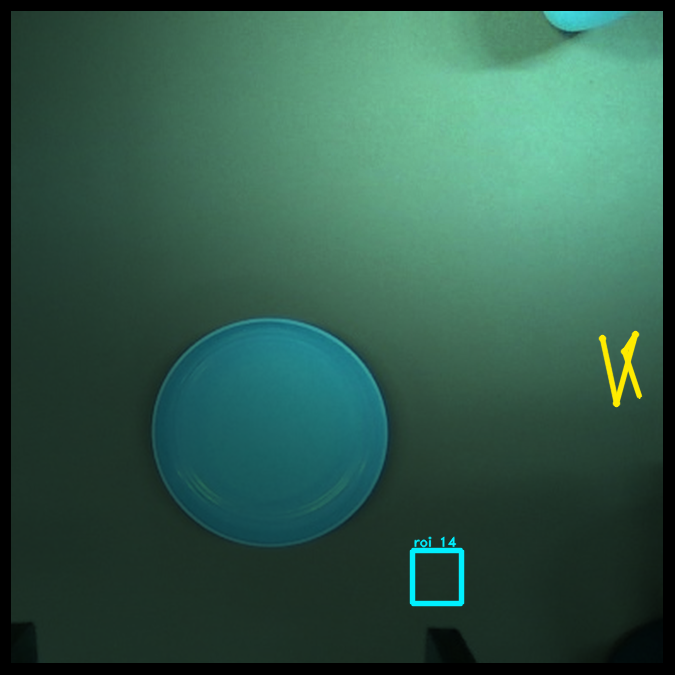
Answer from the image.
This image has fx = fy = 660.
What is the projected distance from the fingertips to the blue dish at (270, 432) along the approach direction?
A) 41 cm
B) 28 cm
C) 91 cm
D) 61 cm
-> A
